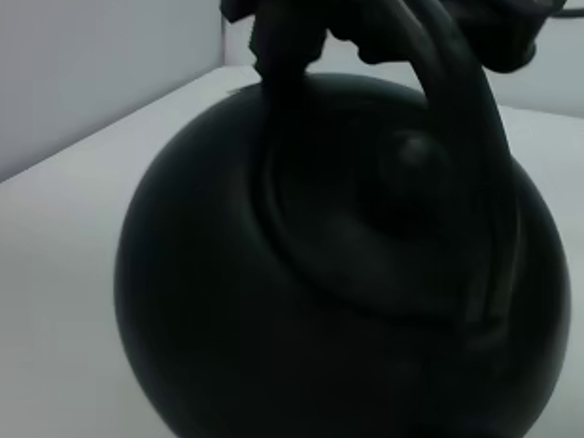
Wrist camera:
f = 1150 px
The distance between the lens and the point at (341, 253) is 27.1 cm.
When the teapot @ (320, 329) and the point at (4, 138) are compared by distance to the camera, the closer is the teapot @ (320, 329).
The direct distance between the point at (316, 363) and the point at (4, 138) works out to 43.4 cm.
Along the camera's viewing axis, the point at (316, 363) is 26.8 cm out.
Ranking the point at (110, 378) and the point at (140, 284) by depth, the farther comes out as the point at (110, 378).
